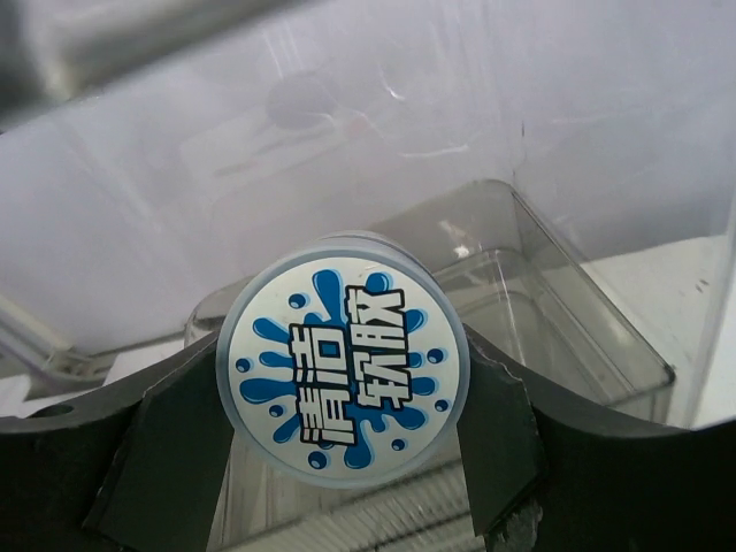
Checking: how far is pixel 583,231 from my camera right now? Round it. Say it as you would aloud.
Forty-five centimetres.

Tell me which of pixel 679,163 and the round blue-and-white tub near 343,366 is more distant from the lens.
Pixel 679,163.

Judge whether pixel 611,39 lies more than 20 centimetres away from the camera. Write 1 for yes and 0 for no.
1

Camera distance of pixel 483,282? Round it. Say it as you would aloud.
Forty-six centimetres.

